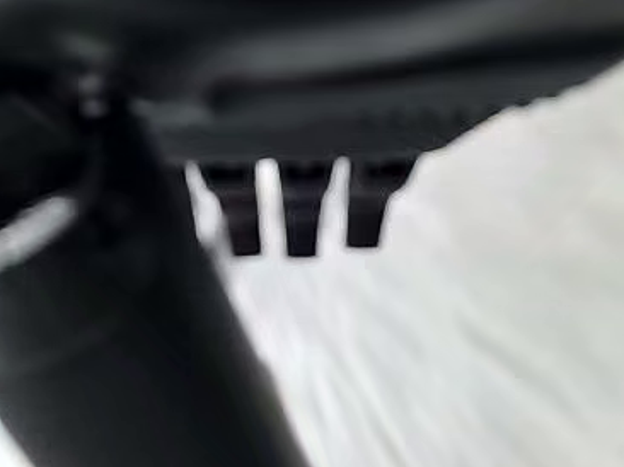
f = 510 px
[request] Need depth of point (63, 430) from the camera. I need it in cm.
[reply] 7.1 centimeters.
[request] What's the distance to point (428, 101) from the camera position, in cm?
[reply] 6.3 centimeters.
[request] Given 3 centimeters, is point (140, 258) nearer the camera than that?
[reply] No.
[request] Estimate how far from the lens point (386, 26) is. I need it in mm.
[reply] 53 millimeters.
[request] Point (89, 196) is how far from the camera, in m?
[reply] 0.062 meters.
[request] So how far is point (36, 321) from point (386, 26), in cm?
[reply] 5.4 centimeters.
